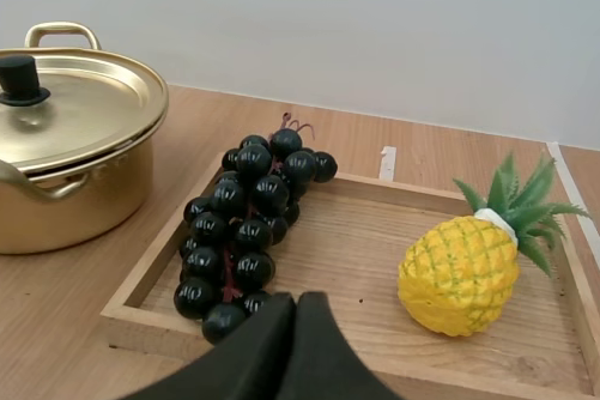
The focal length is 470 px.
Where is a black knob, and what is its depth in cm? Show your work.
Pixel: (14, 70)
Endpoints: (15, 55), (25, 105)
Span in the image = sqrt((25 - 15)**2 + (105 - 55)**2) = 51 px
True span ~ 3.0 cm
Distance from the camera = focal length * true span / span in the image = 470 * 3.0 / 51 = 27.6 cm
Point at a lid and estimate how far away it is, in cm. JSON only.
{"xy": [46, 108], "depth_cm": 28.5}
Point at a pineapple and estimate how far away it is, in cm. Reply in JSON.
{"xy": [459, 272], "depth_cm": 22.8}
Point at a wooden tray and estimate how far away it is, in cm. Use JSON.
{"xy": [541, 371], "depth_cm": 24.8}
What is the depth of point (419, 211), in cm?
34.9
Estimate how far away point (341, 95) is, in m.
0.484
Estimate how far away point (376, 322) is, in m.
0.264
